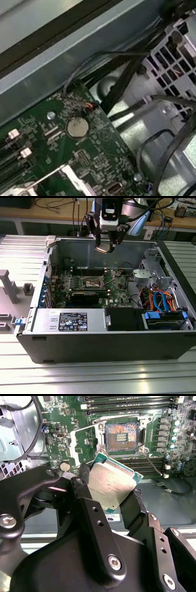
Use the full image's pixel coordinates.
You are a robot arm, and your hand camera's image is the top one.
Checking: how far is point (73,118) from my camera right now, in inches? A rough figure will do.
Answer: about 13 inches
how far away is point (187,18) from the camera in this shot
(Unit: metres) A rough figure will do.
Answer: about 0.29 metres
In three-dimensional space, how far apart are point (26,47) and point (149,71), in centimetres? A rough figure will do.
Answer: about 20 centimetres
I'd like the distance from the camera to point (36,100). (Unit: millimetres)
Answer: about 320 millimetres
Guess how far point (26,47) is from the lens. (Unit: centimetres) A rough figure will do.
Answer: about 19 centimetres
